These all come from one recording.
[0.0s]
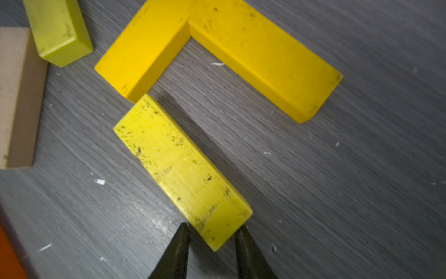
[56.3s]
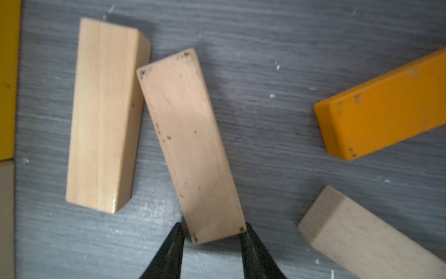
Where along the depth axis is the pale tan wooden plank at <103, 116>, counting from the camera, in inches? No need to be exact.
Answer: 3
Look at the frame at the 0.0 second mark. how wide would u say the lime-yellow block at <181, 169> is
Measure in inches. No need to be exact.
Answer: 1
